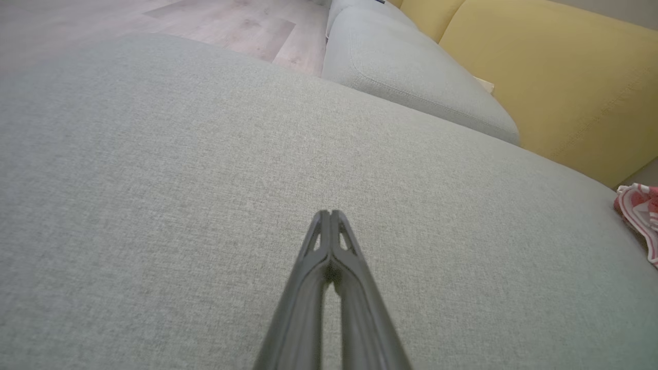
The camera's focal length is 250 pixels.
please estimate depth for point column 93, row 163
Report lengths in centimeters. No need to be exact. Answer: 16 cm
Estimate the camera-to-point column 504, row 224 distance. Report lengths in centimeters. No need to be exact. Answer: 25 cm
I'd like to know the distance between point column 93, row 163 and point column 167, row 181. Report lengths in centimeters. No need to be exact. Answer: 5 cm
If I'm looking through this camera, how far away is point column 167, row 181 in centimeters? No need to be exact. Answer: 17 cm
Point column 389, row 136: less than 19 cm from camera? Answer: no
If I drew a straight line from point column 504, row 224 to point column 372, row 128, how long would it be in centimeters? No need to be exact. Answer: 18 cm
